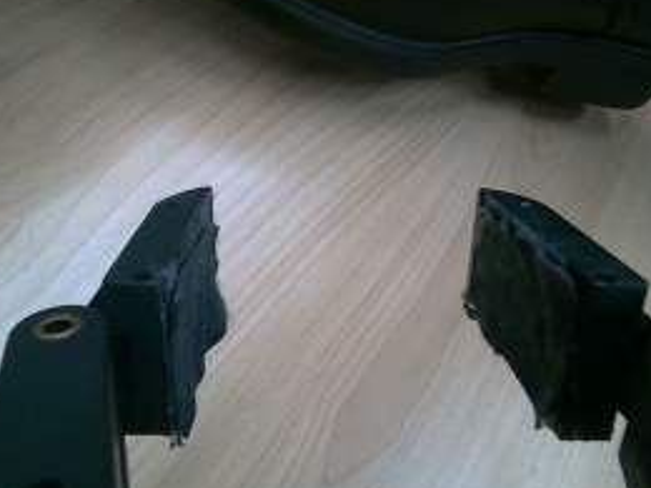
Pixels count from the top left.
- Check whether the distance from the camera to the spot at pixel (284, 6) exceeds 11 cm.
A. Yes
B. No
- A.
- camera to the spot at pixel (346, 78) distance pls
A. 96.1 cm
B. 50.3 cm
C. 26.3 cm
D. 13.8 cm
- C.
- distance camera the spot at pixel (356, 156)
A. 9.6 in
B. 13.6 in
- A.
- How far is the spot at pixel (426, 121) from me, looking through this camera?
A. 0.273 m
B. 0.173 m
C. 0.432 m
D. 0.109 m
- A.
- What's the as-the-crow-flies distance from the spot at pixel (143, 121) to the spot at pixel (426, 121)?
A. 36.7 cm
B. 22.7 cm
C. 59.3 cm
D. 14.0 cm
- D.
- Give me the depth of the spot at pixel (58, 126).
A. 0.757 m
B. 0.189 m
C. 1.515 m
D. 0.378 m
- B.
